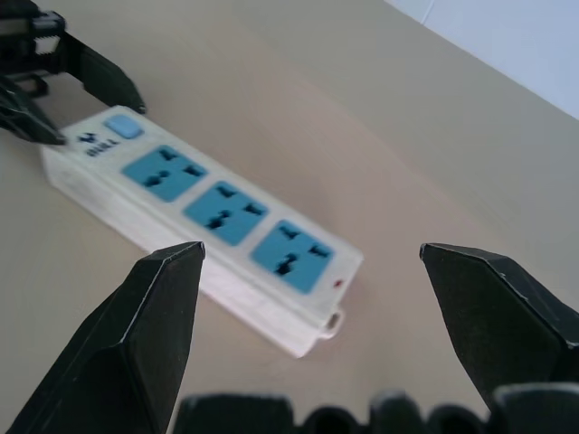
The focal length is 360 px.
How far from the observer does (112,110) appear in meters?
0.232

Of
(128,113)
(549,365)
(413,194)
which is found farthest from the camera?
(413,194)

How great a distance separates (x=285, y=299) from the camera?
18.3 centimetres

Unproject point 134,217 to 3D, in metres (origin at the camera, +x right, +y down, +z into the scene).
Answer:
(-0.085, 0.001, 0.202)

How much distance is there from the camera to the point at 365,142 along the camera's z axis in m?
0.364

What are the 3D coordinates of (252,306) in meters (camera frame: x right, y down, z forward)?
(-0.017, 0.048, 0.192)

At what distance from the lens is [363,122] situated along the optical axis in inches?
15.33

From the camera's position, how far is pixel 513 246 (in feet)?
1.066

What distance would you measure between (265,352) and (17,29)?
244mm

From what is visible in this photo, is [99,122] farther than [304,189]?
No

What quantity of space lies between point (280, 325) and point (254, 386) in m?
0.032

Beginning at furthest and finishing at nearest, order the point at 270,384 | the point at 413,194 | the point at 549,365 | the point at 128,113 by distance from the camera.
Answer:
1. the point at 413,194
2. the point at 128,113
3. the point at 270,384
4. the point at 549,365

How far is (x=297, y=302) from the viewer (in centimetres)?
18.3

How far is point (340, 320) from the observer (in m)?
0.214

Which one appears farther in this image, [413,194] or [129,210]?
[413,194]

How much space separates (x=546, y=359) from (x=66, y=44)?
303 mm

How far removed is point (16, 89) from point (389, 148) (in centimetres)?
31.0

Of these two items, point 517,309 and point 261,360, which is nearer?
point 517,309

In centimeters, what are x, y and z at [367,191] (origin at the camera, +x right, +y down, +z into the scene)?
(7.3, -2.2, 31.2)

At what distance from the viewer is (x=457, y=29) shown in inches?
22.60

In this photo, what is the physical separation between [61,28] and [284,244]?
209 millimetres

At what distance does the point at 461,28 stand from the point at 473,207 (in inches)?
15.09

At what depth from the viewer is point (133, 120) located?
23.1cm
